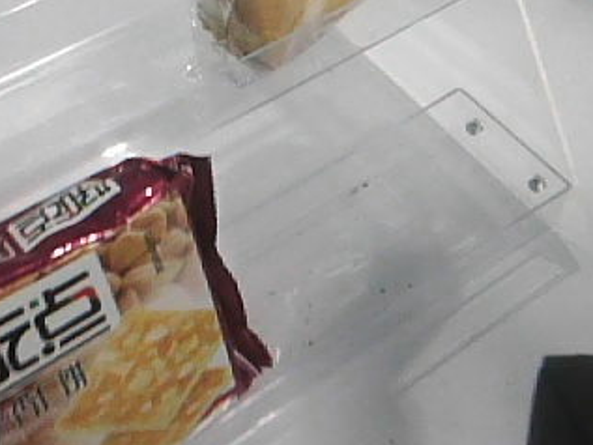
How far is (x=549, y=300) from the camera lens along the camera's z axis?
439 mm

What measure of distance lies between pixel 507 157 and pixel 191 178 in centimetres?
22.6

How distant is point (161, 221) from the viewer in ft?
1.024

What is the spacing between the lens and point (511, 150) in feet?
1.609

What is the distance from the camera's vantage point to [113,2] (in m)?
0.548

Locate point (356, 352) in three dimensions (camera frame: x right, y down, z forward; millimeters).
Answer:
(27, 59, 421)

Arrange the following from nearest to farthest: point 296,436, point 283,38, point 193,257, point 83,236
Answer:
point 83,236, point 193,257, point 283,38, point 296,436

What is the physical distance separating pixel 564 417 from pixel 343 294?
341 millimetres

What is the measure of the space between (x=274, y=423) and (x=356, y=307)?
69 mm

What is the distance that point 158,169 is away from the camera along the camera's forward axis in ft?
1.048

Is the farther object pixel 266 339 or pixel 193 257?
pixel 266 339

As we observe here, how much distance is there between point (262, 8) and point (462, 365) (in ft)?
0.610

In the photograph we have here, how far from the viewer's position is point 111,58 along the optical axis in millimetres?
520

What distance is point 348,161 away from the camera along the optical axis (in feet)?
1.593

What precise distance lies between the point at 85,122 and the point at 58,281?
0.212 metres

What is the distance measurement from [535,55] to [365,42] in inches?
7.15

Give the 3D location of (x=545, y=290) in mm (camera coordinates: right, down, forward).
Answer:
(118, 32, 441)

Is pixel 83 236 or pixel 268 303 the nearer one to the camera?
pixel 83 236

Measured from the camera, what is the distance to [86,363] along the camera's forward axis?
1.054 ft

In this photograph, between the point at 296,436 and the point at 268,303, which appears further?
the point at 268,303

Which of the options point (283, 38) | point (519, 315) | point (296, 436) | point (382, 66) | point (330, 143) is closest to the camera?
point (283, 38)

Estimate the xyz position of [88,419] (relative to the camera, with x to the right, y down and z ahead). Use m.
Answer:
(-0.076, 0.072, 0.338)

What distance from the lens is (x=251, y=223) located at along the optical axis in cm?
46.1
